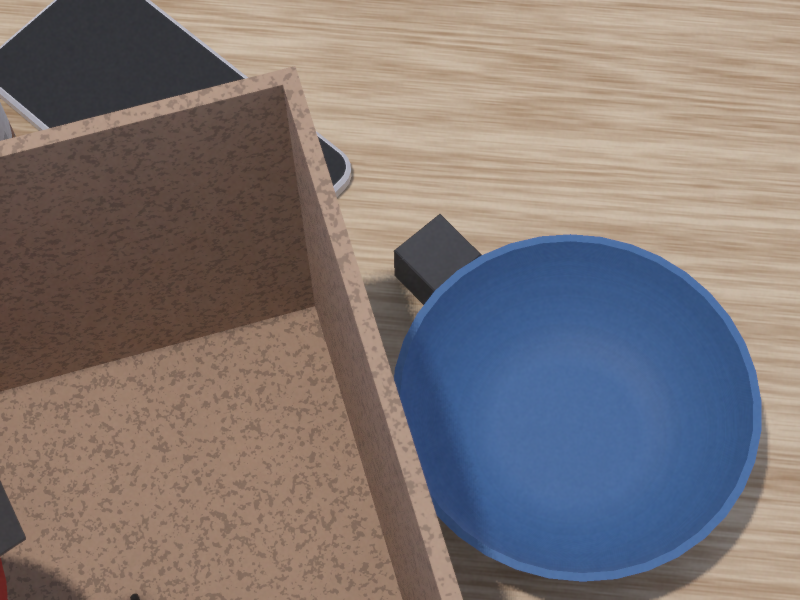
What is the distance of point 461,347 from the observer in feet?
2.016

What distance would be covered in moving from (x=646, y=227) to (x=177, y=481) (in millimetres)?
216

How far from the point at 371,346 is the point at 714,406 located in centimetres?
19.9

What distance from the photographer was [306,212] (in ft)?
1.753

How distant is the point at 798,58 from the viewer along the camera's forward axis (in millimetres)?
685

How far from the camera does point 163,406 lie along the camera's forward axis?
2.031ft

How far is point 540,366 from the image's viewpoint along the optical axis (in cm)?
62.3

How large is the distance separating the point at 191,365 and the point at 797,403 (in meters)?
0.238

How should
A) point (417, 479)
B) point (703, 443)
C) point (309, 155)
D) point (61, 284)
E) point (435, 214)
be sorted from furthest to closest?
point (435, 214), point (703, 443), point (61, 284), point (309, 155), point (417, 479)

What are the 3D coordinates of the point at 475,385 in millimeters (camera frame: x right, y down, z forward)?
(29, 33, 617)

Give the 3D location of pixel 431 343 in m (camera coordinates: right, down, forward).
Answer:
(0.012, 0.017, 0.603)

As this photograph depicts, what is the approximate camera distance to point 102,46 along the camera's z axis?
681mm

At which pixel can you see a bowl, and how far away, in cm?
(579, 407), 61.6 cm

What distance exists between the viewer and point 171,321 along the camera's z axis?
0.610 meters

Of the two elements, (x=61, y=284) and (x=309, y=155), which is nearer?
(x=309, y=155)

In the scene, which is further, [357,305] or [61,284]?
[61,284]

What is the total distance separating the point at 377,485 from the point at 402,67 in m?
0.212

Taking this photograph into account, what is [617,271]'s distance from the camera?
0.614 metres
